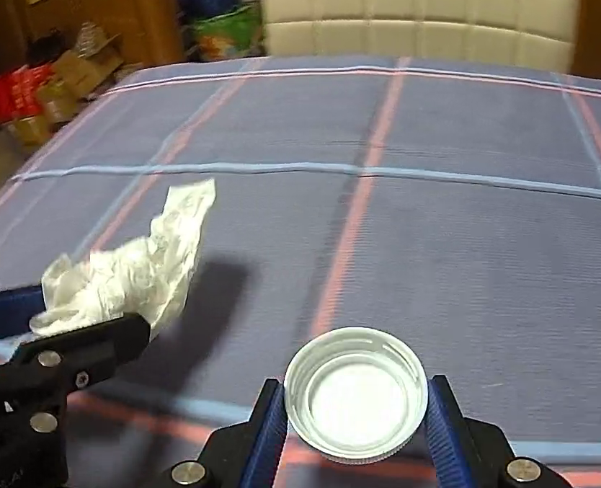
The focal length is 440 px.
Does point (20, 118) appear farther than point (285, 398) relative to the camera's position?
Yes

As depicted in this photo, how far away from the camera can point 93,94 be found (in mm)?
2018

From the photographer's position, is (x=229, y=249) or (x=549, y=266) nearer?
(x=549, y=266)

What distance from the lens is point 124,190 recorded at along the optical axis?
11.41 inches

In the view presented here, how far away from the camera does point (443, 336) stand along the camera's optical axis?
6.66 inches

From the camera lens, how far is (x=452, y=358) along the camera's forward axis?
16.1cm

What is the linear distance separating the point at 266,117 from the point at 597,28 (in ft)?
5.359

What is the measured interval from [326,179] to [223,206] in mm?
62

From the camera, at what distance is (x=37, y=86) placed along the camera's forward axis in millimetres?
1946

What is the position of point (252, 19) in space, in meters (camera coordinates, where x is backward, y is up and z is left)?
(-2.428, 1.350, 0.319)

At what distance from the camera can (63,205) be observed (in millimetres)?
293

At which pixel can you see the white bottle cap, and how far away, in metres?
[355, 406], 0.120 metres

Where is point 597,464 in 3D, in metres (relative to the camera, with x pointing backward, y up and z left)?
(-0.116, -0.077, -0.103)

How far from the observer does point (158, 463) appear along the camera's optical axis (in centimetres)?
14.6

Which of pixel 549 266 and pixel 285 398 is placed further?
pixel 549 266

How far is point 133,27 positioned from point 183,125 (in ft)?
6.570

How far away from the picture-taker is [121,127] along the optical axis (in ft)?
1.223

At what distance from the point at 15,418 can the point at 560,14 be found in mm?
582
